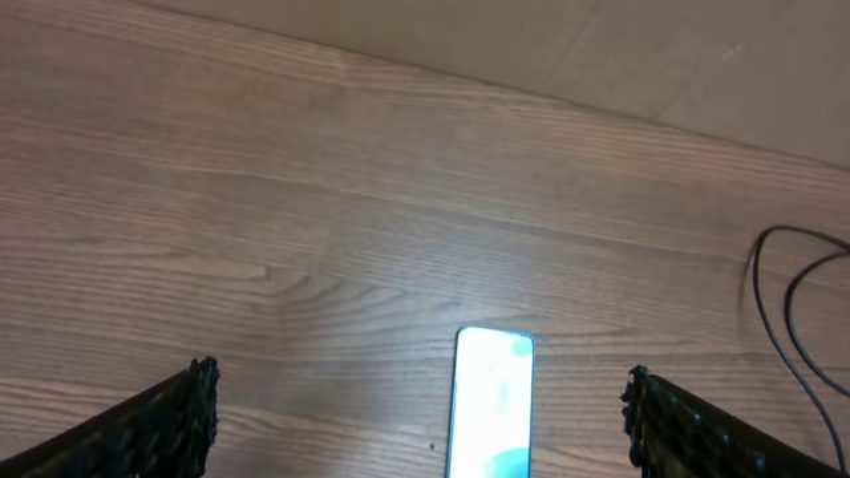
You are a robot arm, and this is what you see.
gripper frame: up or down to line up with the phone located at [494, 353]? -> down
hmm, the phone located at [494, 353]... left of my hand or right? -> right
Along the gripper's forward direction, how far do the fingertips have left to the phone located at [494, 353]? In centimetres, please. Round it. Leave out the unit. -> 25
